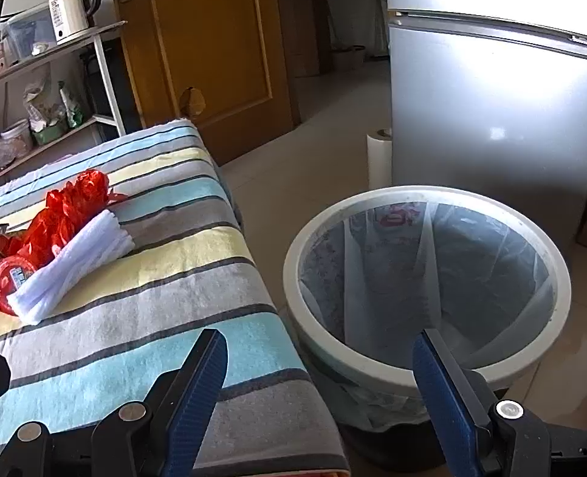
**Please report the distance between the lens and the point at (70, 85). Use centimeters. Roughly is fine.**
125 centimeters

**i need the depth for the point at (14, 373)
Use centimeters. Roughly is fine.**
19 centimeters

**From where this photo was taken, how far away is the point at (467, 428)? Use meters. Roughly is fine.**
0.07 meters

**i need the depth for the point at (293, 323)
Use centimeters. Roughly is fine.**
26 centimeters

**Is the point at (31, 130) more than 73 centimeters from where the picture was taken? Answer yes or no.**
yes

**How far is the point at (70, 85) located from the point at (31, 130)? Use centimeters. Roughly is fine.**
25 centimeters

